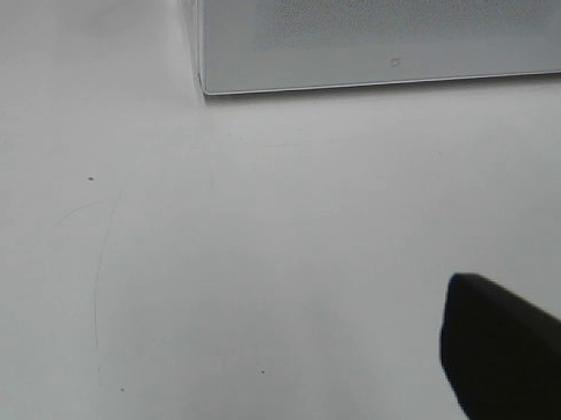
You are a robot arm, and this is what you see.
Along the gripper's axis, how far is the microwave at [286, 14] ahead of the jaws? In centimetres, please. 38.4 cm
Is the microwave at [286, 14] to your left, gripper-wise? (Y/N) N
